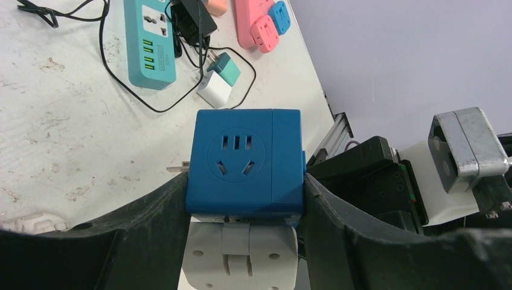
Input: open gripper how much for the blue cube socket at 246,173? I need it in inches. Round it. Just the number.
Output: 2
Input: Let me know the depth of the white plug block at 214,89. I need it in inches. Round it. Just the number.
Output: 16
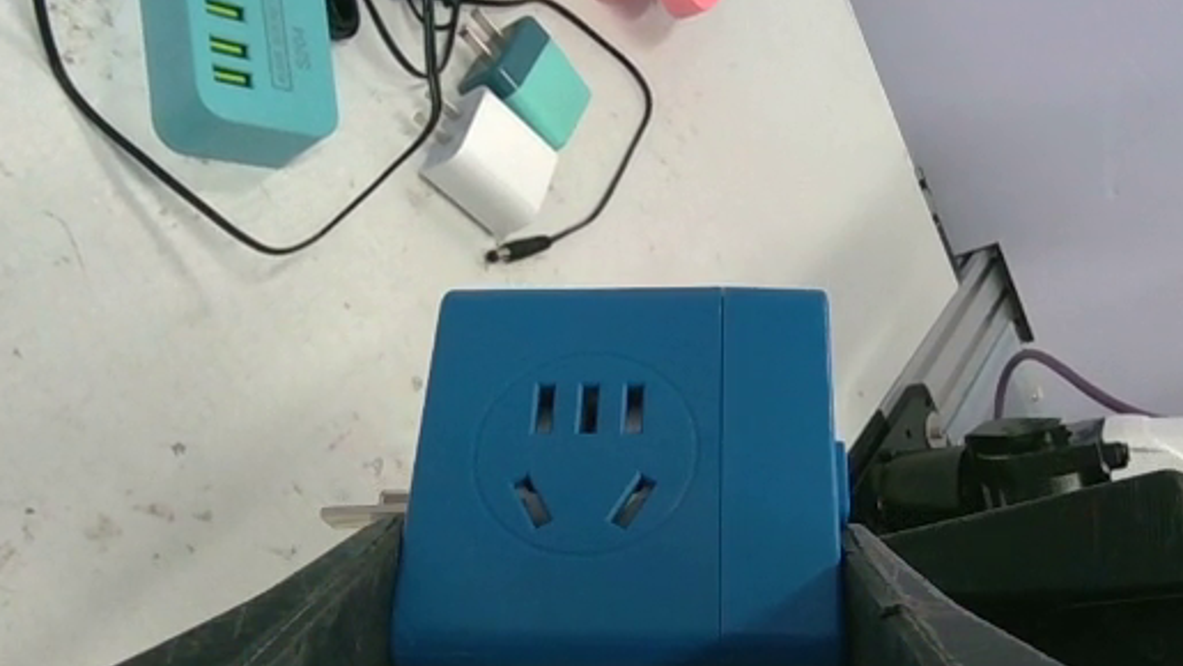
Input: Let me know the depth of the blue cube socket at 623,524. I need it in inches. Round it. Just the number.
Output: 5
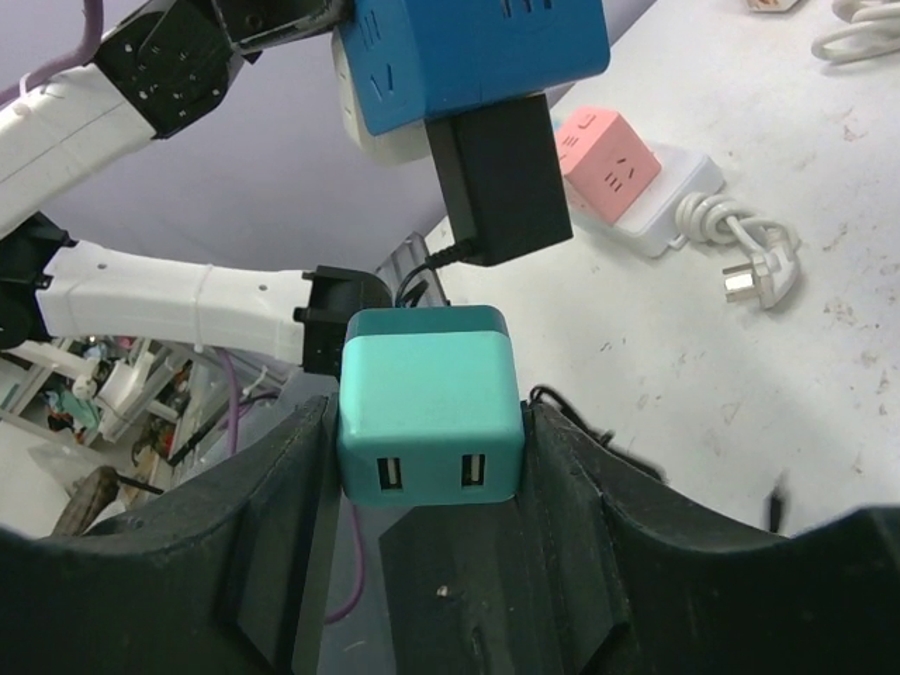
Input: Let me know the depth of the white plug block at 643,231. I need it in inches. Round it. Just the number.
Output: 17
